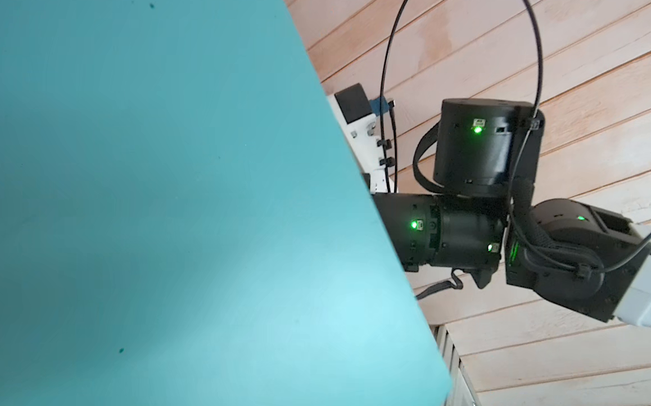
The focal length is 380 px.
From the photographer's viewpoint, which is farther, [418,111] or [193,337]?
[418,111]

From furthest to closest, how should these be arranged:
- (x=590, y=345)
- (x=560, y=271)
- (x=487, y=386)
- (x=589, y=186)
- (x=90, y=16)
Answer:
(x=487, y=386), (x=590, y=345), (x=589, y=186), (x=560, y=271), (x=90, y=16)

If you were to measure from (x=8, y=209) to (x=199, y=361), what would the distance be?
0.083 meters

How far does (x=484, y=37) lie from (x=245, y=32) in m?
0.495

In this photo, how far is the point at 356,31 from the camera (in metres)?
0.621

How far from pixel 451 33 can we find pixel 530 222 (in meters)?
0.390

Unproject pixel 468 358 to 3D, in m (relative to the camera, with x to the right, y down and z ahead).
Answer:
(0.268, 0.277, 0.707)

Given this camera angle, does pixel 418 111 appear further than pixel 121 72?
Yes

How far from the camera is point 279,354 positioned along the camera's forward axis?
0.535ft

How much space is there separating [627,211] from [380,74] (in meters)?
0.411

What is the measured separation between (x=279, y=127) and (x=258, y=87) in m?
0.019

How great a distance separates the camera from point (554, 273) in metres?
0.260

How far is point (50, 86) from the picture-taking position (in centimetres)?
12.2

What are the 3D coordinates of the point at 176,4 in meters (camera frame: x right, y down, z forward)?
(-0.059, -0.072, 0.151)

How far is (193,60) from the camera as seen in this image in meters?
0.153

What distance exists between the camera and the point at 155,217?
0.142 m

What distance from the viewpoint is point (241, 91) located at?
0.539 ft

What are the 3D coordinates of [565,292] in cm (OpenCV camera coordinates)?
(16.6, 5.9, 26.2)

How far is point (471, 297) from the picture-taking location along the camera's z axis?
672 mm

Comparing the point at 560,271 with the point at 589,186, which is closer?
the point at 560,271

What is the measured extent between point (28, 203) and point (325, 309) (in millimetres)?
122

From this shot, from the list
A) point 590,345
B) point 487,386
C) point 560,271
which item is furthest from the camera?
point 487,386

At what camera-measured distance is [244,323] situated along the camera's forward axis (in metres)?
0.157
